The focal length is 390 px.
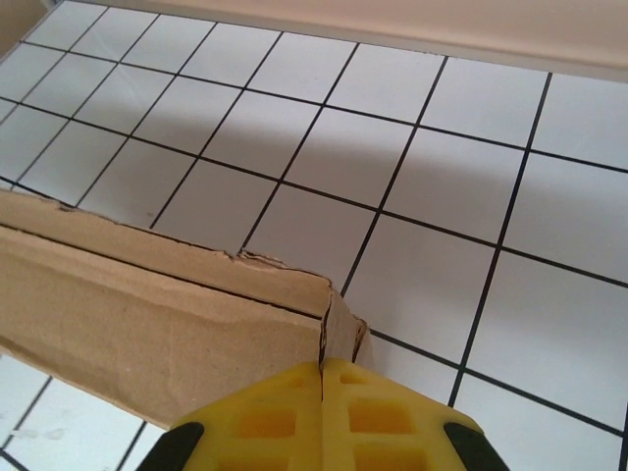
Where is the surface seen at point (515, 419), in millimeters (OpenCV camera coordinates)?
(132, 117, 250)

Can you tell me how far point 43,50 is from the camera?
550 mm

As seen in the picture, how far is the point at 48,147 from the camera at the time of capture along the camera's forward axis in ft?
1.491

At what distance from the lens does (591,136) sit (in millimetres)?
331

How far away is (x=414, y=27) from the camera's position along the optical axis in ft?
1.393

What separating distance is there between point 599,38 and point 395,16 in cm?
19.7

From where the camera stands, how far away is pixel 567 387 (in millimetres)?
253

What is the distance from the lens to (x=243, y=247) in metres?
0.345

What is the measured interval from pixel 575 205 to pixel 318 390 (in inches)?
12.50

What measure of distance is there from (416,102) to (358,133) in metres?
0.067

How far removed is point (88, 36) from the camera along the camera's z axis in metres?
0.545

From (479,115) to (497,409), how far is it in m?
0.256

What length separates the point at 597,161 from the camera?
0.320 m

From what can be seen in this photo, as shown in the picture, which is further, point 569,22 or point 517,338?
point 569,22

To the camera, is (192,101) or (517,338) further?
(192,101)

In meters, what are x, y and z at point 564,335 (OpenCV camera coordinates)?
(0.175, 0.066, 0.267)

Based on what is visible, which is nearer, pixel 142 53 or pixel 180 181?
pixel 180 181

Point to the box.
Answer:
(148, 314)
